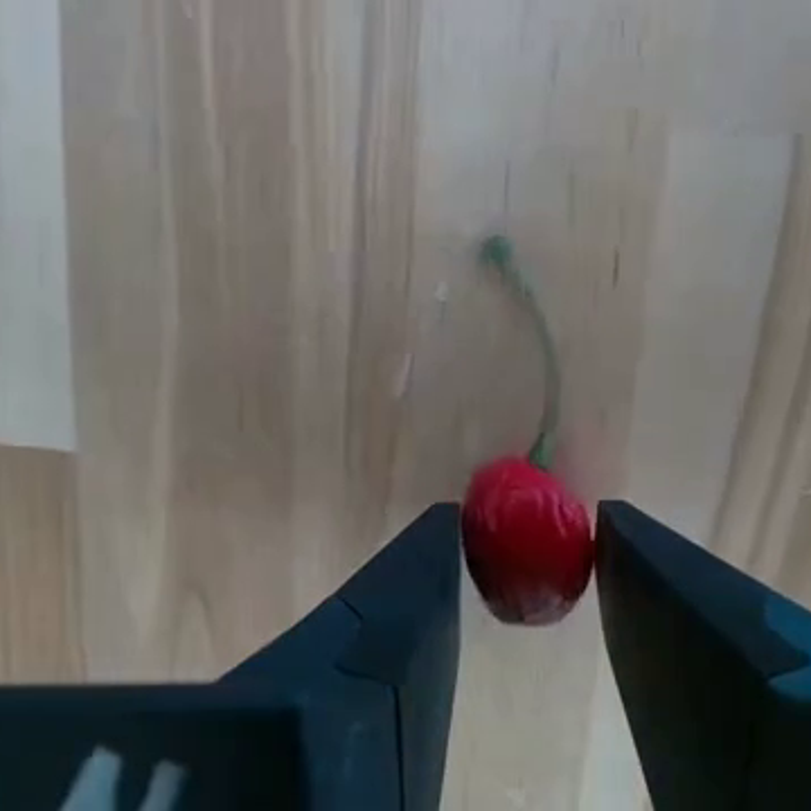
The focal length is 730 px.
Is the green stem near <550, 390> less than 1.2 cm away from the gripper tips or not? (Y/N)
N
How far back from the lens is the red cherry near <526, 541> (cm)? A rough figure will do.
10 cm
